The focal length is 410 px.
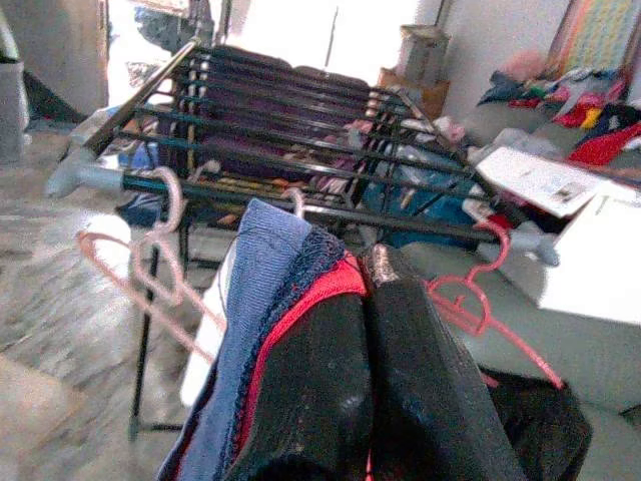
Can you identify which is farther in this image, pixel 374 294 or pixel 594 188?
pixel 594 188

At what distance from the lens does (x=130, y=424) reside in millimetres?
956

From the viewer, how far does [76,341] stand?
1172 mm

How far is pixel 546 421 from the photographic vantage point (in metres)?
0.458

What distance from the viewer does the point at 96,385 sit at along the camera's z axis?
1.068 m

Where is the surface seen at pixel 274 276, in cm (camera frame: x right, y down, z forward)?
(-0.9, 0.8, 7.8)

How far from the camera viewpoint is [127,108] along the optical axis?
1.861ft

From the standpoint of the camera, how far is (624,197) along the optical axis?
73.1 centimetres

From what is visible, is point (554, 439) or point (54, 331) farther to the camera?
point (54, 331)

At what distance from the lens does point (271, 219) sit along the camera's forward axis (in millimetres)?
88

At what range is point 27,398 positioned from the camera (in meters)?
0.992

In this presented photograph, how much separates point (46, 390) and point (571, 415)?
1.150 metres

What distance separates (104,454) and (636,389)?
117.7 cm

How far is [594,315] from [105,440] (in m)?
1.143

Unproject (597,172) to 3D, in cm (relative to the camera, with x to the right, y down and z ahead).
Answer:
(57.4, -13.0, 82.8)

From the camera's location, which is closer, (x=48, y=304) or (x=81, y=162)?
(x=81, y=162)

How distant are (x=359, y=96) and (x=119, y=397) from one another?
98.4cm
